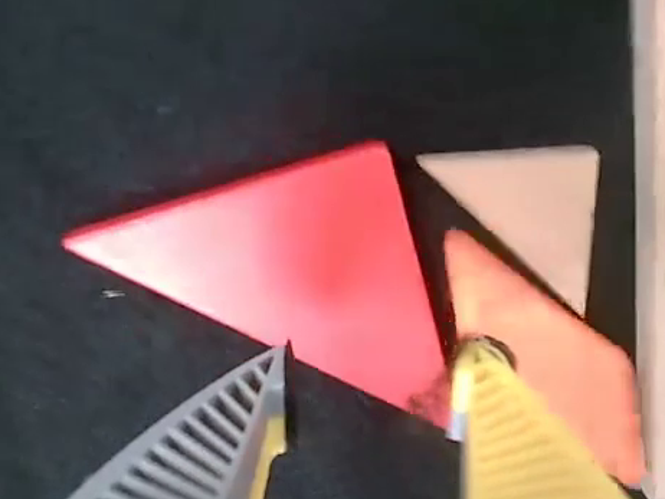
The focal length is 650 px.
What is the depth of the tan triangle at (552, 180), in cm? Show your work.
Actual size ≈ 2.4 cm
Edge pixels: (498, 238), (585, 147)
Size in the image = √((585 − 498)² + (238 − 147)²) = 126 px
Distance from the camera = focal length × actual size / size in the image = 650 × 2.4 / 126 = 12.4 cm
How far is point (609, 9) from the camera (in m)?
0.122
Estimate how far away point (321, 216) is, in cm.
12.7
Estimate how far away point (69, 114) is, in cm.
13.0
